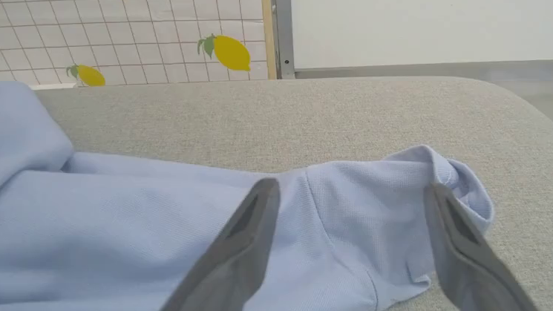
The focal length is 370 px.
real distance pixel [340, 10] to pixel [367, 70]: 0.21 m
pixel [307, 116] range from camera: 0.35 m
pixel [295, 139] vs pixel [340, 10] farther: pixel [340, 10]
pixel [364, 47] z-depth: 1.10 m
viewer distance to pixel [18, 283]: 0.19 m
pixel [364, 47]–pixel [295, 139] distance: 0.88 m
